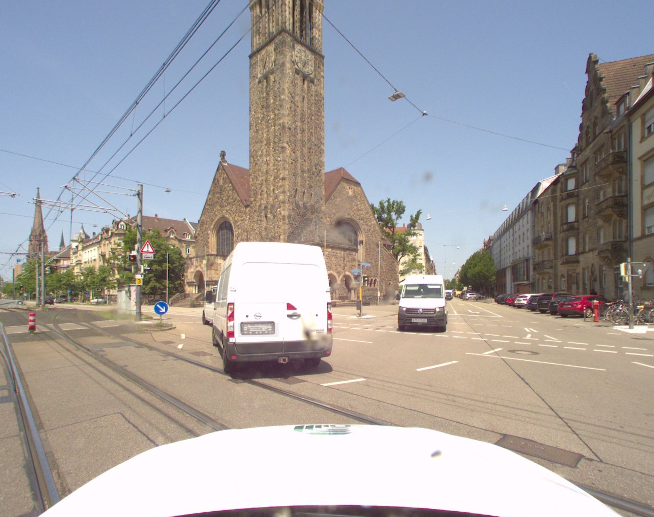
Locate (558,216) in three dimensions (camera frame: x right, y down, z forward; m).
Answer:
(29.64, -5.23, 46.80)

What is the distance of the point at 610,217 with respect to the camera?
32.1m

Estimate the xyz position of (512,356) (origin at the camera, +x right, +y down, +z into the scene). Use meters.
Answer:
(4.51, 2.39, 8.54)

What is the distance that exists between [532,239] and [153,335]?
63.3 m

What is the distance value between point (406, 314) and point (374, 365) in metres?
7.92

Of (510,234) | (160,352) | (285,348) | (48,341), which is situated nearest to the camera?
(285,348)

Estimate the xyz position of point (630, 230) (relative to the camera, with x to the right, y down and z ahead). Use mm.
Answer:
(23860, -2040, 28779)

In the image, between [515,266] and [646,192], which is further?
[515,266]

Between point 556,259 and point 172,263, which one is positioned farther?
point 172,263

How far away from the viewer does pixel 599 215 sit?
32258 millimetres

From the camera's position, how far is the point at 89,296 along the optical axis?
63316 millimetres

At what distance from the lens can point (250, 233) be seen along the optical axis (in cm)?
4632

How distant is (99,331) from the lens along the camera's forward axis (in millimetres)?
14785

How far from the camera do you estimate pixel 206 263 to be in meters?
43.1

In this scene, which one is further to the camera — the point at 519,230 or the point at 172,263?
the point at 519,230

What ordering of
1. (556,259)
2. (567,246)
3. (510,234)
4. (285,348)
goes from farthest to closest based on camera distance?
(510,234), (556,259), (567,246), (285,348)

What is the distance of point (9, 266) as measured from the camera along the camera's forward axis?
149 feet

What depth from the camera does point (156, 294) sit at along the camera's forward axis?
5330 cm

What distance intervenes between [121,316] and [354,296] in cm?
2555

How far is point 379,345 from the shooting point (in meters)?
10.3

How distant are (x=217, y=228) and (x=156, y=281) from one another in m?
13.0

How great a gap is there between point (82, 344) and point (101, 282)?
53156 mm

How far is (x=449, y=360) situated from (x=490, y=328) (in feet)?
31.3
